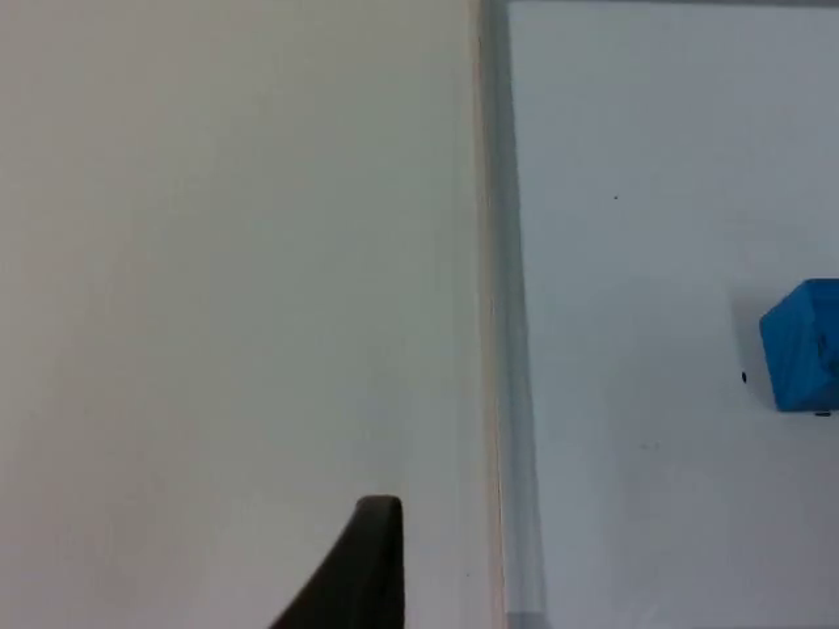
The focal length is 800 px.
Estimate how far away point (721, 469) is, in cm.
37.4
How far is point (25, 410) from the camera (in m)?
0.365
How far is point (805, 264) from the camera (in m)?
0.423
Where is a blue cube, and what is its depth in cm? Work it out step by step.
Location: (800, 330)
Edge pixels: (799, 285), (799, 410)
Span in the image = 410 - 285 = 125 px
Physical span ≈ 5.9 cm
Depth = focal length × physical span / span in the image = 800 × 5.9 / 125 = 37.8 cm
